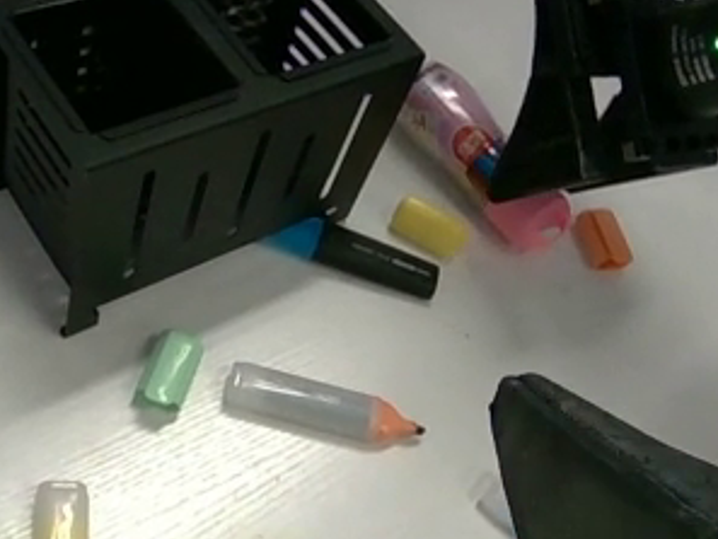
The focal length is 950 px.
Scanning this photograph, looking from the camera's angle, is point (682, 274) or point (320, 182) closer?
point (320, 182)

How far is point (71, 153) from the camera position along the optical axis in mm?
365

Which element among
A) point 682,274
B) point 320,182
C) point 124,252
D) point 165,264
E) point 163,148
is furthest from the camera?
point 682,274

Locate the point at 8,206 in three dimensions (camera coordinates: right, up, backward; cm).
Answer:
(-18.9, 3.4, -49.2)

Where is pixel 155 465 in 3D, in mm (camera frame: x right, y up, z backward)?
(-96, -92, -436)

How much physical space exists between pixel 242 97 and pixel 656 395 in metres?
0.306

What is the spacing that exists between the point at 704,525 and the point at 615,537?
0.019 m

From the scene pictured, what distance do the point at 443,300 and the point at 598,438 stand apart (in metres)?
0.439

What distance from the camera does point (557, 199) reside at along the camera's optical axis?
0.573m

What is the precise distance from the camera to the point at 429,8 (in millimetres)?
713

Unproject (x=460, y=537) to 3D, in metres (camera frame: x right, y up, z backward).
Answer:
(0.049, -0.131, -0.468)

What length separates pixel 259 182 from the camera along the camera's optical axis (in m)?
0.459

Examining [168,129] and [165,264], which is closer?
[168,129]

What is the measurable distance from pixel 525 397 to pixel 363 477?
0.341 metres

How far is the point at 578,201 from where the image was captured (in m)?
0.641

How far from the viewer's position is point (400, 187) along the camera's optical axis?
23.45 inches

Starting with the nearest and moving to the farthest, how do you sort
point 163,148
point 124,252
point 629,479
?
point 629,479 → point 163,148 → point 124,252

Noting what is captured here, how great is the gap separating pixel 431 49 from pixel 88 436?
388 mm

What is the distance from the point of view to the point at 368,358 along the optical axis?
1.681ft

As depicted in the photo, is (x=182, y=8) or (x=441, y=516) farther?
(x=441, y=516)

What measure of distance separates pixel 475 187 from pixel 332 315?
0.428 feet

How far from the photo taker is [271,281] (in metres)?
0.521

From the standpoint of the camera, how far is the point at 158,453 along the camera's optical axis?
44.0 cm
